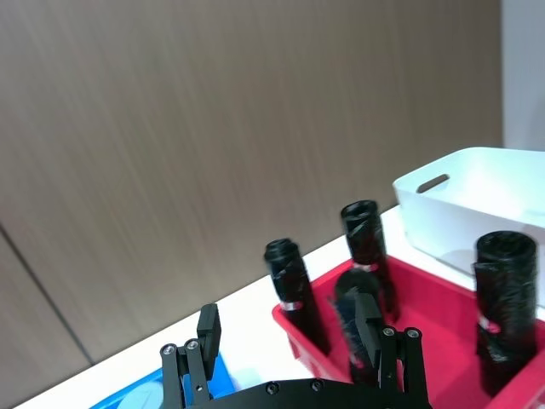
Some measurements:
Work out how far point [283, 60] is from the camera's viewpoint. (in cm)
It's 54.6 centimetres away.

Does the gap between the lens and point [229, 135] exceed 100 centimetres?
no

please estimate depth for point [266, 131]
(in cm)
56.1 centimetres, roughly.

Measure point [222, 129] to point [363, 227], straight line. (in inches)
~10.8 inches

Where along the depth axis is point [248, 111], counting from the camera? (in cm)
Estimated at 54.0 centimetres.

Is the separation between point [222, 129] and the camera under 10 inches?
no

